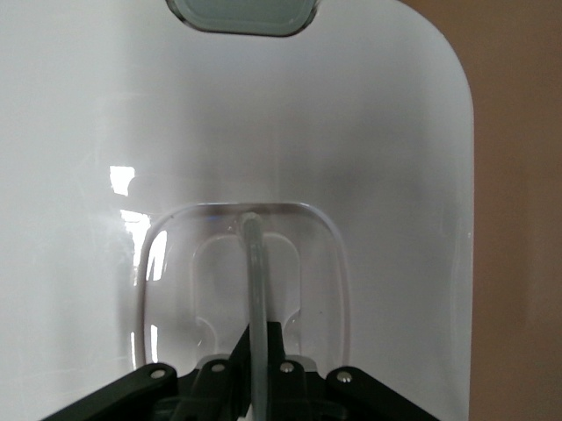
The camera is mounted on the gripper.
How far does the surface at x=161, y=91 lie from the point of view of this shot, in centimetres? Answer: Roughly 21.1 centimetres
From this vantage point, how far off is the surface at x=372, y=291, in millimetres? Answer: Roughly 251 millimetres
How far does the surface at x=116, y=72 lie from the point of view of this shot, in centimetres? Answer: Roughly 20.2 centimetres
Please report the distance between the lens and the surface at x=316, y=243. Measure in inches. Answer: Roughly 9.3 inches
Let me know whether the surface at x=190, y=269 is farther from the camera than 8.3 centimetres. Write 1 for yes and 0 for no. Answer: 1
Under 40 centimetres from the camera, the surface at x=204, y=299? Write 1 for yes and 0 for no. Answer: 1
